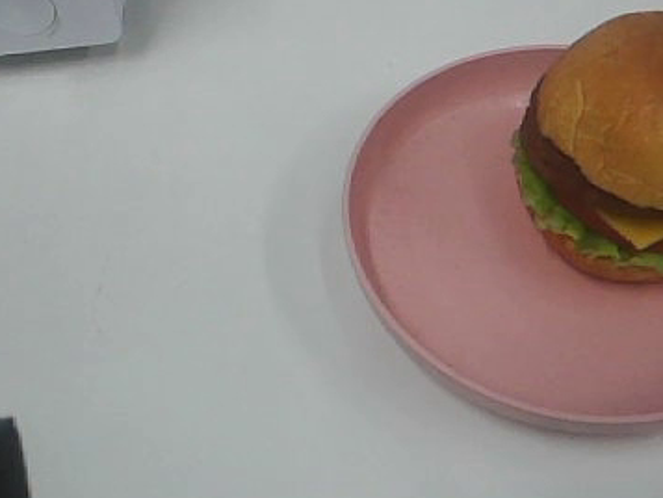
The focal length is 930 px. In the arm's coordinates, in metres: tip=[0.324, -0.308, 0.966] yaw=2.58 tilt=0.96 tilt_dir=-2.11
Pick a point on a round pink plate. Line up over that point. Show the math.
Round pink plate: at (459, 261)
Spot straight below the gripper: below the picture
Error right in the picture ~ 0.042 m
Error up in the picture ~ 0.180 m
Picture right, in the arm's axes = (cos(yaw), sin(yaw)) = (cos(2.58), sin(2.58)) = (-0.846, 0.533)
Picture up, in the arm's axes = (-sin(yaw), cos(yaw)) = (-0.533, -0.846)
Move = error right * picture right + error up * picture up = 0.042 * (-0.846, 0.533) + 0.180 * (-0.533, -0.846) = (-0.131, -0.130) m
Target = tip + move = (0.324, -0.308) + (-0.131, -0.130) = (0.193, -0.438) m
Length of the move = sqrt((-0.131)**2 + (-0.130)**2) = 0.185 m
Lined up before the move (within 0.02 m)? 0.185 >= 0.02, so no
